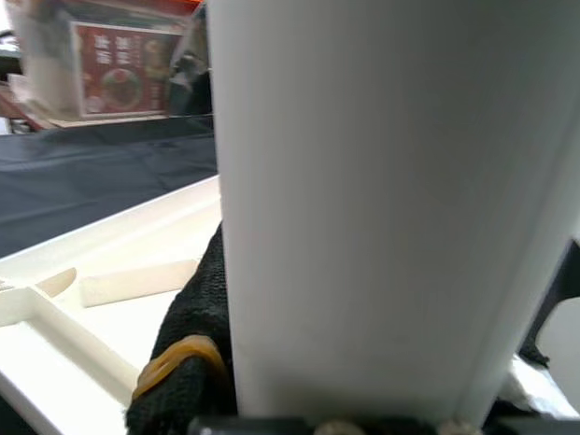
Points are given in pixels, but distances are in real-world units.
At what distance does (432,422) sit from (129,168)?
2.042 ft

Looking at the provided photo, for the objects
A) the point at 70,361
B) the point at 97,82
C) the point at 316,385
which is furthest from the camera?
the point at 97,82

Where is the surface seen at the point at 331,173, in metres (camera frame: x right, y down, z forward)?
(0.006, -0.006, 0.052)

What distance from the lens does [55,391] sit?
0.697 ft

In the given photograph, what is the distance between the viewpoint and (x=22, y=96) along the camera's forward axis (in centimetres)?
88.5

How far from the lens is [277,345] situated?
69mm

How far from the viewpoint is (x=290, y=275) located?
6.2cm

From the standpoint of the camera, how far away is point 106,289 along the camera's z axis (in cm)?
28.6

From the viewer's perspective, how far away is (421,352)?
0.207ft

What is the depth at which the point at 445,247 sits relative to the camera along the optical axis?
0.054 meters

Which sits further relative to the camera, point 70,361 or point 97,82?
point 97,82

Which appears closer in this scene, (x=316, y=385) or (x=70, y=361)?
(x=316, y=385)

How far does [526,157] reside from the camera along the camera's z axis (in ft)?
0.161

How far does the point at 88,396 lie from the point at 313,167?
22.6 cm

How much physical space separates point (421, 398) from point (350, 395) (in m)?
0.013

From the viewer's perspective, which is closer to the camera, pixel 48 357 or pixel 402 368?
pixel 402 368

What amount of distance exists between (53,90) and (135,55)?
7.48 inches

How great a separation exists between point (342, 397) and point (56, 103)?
0.940 metres

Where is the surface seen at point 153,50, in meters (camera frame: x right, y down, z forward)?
(-0.319, -0.390, 0.864)

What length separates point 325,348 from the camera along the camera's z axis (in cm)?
6.5

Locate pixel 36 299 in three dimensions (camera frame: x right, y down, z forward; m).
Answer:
(-0.170, 0.055, 0.249)

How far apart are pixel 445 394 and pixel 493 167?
0.042 m

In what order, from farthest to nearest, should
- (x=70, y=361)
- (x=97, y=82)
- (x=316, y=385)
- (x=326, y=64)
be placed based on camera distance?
(x=97, y=82), (x=70, y=361), (x=316, y=385), (x=326, y=64)
